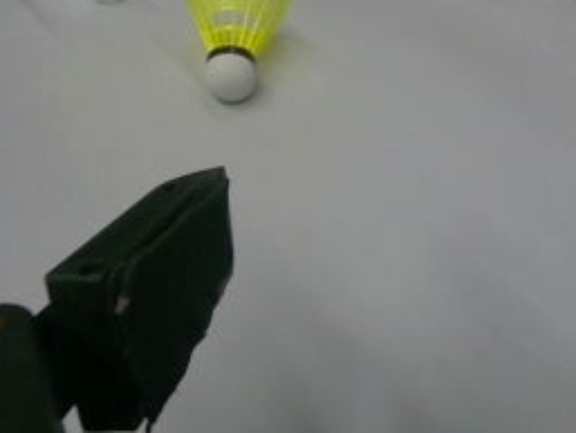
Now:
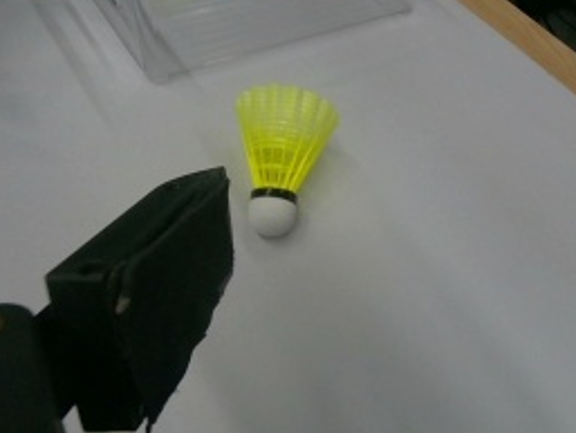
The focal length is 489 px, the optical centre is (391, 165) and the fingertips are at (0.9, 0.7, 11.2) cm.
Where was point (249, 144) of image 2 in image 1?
[199, 16]
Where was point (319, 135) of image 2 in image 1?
out of view
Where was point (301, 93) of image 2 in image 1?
out of view
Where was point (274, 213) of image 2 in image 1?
[232, 68]
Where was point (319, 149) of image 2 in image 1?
[272, 16]
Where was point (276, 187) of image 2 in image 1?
[231, 45]
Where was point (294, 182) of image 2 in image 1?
[250, 43]
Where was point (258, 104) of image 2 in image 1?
out of view
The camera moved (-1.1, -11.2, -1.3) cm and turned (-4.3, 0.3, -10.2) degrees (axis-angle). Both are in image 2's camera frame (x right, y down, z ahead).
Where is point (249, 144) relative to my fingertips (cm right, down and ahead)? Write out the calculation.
In image 1: (199, 16)
Lens distortion: small
With the camera's turn undone = (199, 16) rotated by (4.3, -0.3, 10.2) degrees = (224, -59)
Shift in y = -59 - 144 = -203 px
Pixels from centre = -59 - 165 = -224 px
Depth = (focal length · move down - pixels from centre · move ahead) / shift = (489 · (-11.2) - (-224) · (-1.3)) / (-203) = (-5476.8 - 291.2) / (-203) = -5768 / (-203) = 28.4 cm
Right of the camera = (x - centre x) · depth / focal length = (249 - 391) · 28.4 / 489 = -8.2 cm
Down from the camera = (y - centre y) · depth / focal length = (144 - 165) · 28.4 / 489 = -1.2 cm
Offset = (right, down, depth) - fingertips = (-8.2, -1.2, 28.4) - (0.9, 0.7, 11.2) = (-9.1, -1.9, 17.2) cm
If I closed now, would that point be between the fingertips? no
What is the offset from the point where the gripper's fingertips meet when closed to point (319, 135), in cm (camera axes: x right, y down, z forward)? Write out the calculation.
In image 1: out of view, so can't triangulate
Depth by eye ≈ 29.1 cm
Right of the camera = (x - centre x) · depth / focal length = (319 - 391) · 29.1 / 489 = -4.3 cm
Down from the camera = (y - centre y) · depth / focal length = (135 - 165) · 29.1 / 489 = -1.8 cm
Offset = (right, down, depth) - fingertips = (-4.3, -1.8, 29.1) - (0.9, 0.7, 11.2) = (-5.2, -2.5, 17.9) cm
If I closed now, would that point be between the fingertips? no
